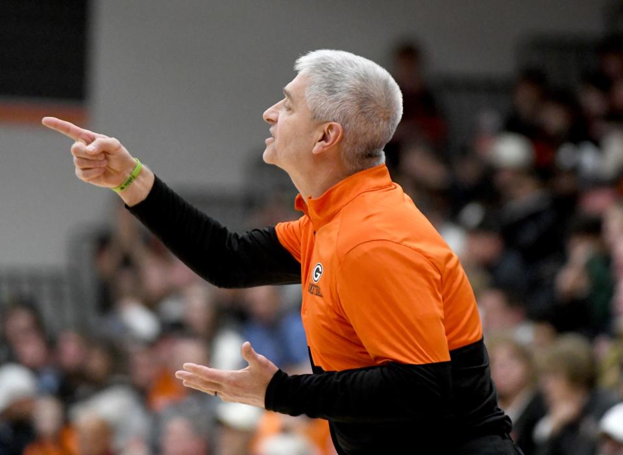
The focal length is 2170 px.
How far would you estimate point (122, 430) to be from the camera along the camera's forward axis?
12.6 m

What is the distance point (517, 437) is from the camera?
390 inches

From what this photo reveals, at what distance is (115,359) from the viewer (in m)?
14.4

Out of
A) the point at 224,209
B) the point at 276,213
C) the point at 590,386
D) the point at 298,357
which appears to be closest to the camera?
the point at 590,386

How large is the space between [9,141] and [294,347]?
7395 millimetres

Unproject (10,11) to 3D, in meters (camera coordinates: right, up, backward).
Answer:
(-2.75, 1.97, -19.81)

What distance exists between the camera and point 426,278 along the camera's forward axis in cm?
480

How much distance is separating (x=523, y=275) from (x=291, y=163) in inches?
327

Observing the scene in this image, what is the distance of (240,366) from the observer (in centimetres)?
1359

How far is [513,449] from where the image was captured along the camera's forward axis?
17.4 feet

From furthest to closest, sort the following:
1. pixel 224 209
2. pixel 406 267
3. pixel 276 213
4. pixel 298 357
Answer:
pixel 224 209 > pixel 276 213 > pixel 298 357 > pixel 406 267

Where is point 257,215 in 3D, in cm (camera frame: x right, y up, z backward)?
(-43, 9, -1752)

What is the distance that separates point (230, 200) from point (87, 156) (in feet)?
47.5

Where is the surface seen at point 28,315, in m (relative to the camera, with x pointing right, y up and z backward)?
(-2.05, -0.63, -15.72)

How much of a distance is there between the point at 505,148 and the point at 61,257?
5703 millimetres

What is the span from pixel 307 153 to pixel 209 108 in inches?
592

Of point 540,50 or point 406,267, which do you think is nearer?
point 406,267

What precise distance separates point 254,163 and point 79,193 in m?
1.65

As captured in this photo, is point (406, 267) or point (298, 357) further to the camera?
point (298, 357)

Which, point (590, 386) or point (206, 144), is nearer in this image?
point (590, 386)

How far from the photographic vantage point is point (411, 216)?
5039 mm

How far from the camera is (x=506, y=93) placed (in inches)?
810

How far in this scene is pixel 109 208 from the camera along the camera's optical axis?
1975 cm
